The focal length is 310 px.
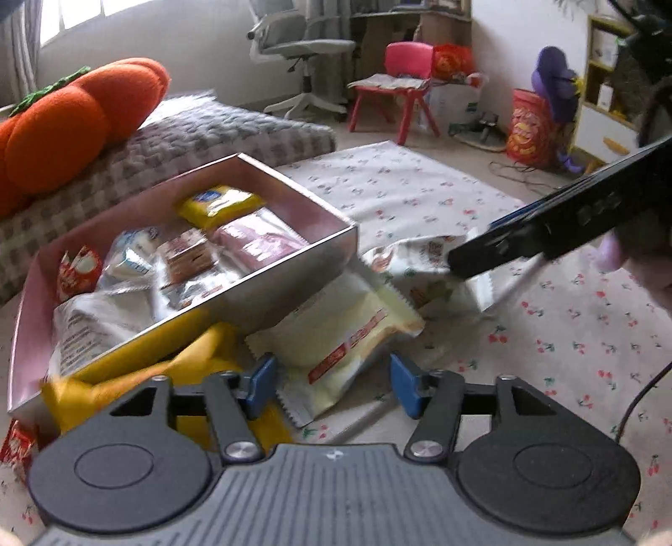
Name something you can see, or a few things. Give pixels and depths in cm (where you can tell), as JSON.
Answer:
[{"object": "pink box", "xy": [328, 269], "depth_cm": 19.9}, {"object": "pale yellow snack packet", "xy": [345, 336], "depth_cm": 16.9}, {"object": "bright yellow bag", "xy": [137, 379]}]

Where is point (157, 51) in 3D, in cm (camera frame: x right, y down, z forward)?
(-110.8, -147.6, 131.4)

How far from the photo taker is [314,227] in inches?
9.18

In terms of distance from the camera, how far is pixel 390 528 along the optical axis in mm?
39

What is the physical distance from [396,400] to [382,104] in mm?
1882

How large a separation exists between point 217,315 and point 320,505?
0.434 feet

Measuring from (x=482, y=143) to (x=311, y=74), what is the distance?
1123 mm

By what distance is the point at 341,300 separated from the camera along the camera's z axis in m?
0.178

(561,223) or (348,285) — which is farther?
(348,285)

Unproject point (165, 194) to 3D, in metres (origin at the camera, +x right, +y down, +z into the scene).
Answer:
(-0.173, -0.095, 0.280)

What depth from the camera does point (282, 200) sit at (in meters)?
0.262

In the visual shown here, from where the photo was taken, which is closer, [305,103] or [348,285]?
[348,285]

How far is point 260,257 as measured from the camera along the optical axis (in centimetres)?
20.1

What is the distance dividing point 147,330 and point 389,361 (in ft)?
0.432

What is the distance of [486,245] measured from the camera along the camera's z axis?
0.484 ft

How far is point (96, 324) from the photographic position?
153 mm

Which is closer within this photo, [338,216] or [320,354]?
[320,354]

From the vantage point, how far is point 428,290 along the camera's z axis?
0.182m
